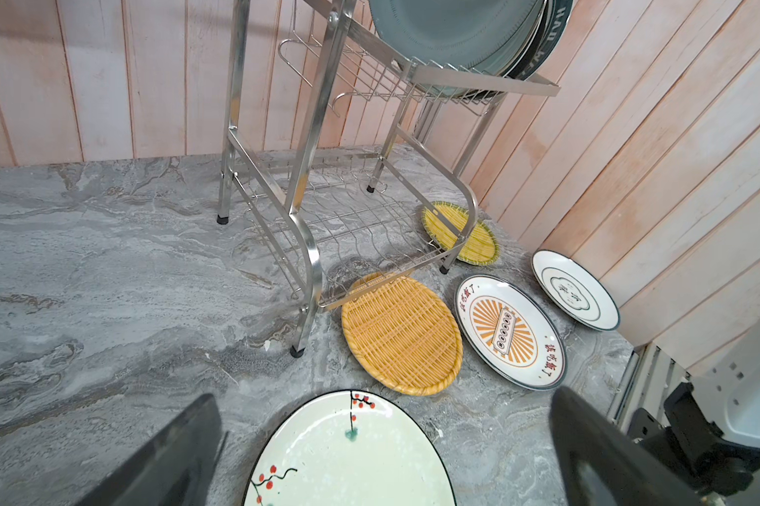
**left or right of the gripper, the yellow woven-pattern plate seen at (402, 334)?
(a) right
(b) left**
(a)

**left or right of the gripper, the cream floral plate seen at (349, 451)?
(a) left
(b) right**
(a)

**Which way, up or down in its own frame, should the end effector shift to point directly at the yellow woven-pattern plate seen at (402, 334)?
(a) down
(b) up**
(a)

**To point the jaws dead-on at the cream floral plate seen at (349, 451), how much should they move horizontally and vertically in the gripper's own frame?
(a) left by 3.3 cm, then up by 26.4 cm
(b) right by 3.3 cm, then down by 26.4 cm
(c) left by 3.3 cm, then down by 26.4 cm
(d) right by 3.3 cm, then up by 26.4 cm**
(c)

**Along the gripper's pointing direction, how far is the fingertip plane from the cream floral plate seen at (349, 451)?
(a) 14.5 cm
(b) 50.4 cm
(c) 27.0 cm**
(a)

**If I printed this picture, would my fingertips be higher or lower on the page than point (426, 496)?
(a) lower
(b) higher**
(b)

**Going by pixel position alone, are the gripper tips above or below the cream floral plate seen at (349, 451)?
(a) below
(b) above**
(b)

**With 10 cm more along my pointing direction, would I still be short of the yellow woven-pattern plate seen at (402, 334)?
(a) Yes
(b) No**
(a)

